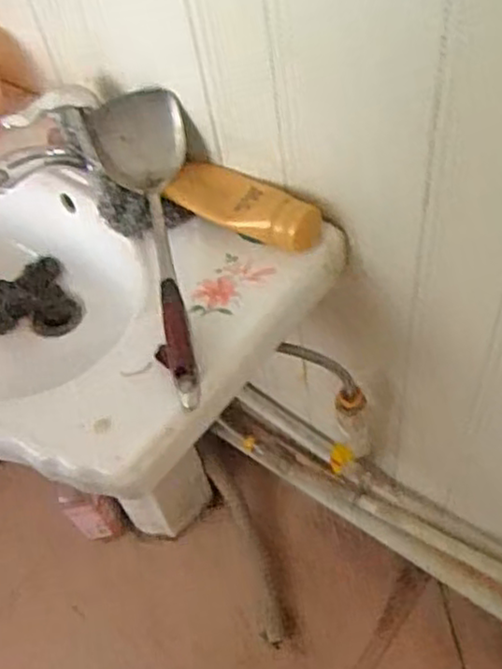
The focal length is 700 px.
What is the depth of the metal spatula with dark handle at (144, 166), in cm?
65.1
